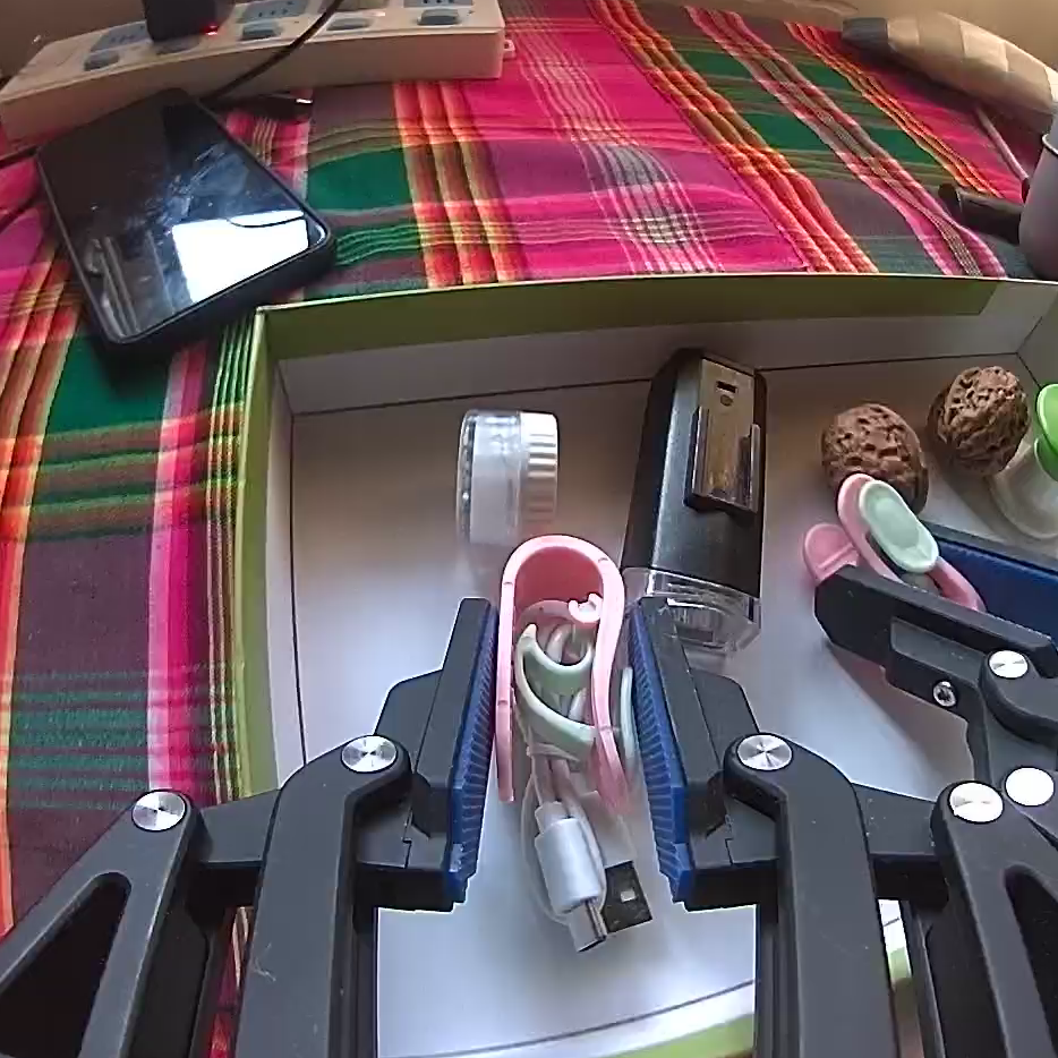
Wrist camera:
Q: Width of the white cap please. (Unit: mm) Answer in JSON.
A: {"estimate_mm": 19}
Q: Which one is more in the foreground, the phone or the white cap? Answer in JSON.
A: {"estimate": "white cap"}
